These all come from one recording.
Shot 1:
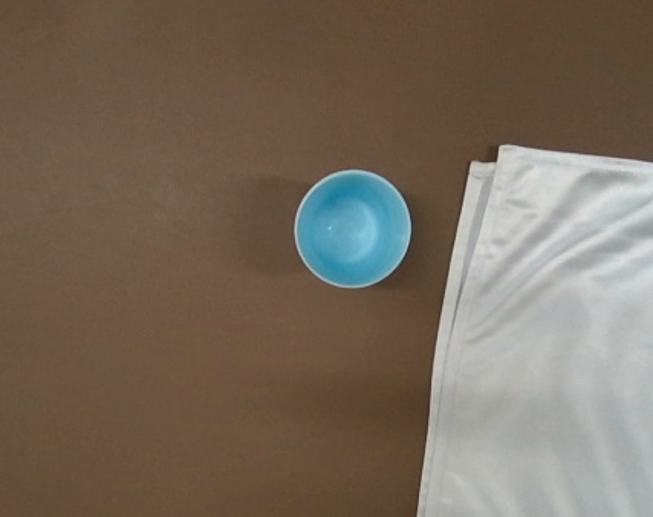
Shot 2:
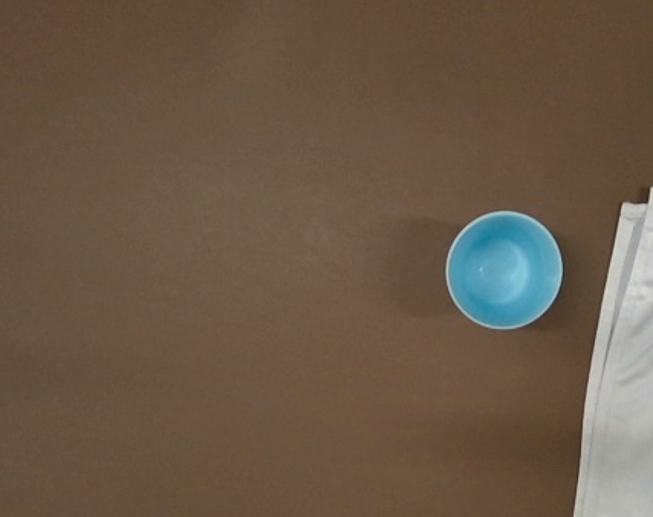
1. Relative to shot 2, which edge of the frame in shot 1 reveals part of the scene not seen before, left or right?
Right.
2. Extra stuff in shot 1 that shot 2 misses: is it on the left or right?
Right.
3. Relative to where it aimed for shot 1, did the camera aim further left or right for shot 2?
Left.
